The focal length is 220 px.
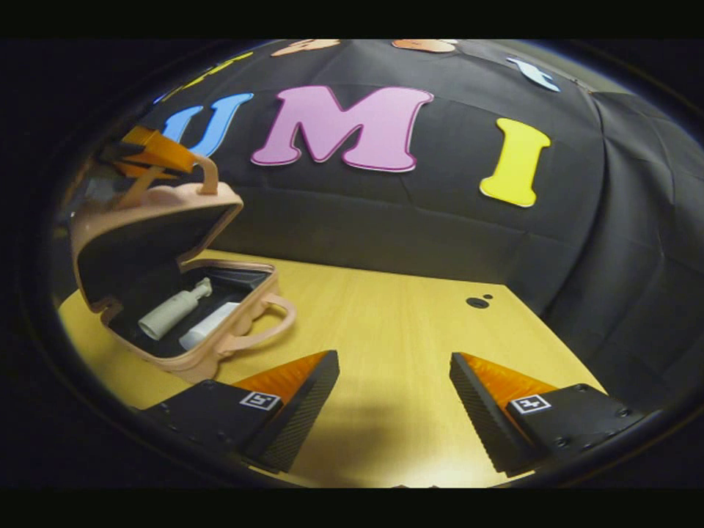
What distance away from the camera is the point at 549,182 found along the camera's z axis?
0.36 metres

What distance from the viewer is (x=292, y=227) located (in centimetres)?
54.8

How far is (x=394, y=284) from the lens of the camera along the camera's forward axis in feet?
1.67

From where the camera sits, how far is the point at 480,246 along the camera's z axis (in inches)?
19.86

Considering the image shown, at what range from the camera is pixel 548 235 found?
44.0 cm

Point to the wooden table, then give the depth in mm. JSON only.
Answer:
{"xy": [394, 309], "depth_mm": 404}

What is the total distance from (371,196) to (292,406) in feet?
1.56

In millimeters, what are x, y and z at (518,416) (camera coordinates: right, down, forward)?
(58, 65, 42)

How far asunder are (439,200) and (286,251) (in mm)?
416

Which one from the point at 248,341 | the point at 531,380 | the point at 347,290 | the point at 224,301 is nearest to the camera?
the point at 531,380

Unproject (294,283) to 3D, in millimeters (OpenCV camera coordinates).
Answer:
(-128, 46, 475)

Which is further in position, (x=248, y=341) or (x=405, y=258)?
(x=405, y=258)

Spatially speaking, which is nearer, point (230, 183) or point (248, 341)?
point (248, 341)

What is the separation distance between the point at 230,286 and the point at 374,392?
0.35 metres

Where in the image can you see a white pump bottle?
[172, 312]

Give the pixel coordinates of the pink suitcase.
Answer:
(213, 358)

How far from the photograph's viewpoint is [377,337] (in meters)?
0.32

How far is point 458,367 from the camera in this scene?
110 millimetres

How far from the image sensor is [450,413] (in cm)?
17.2

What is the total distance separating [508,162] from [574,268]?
493 millimetres
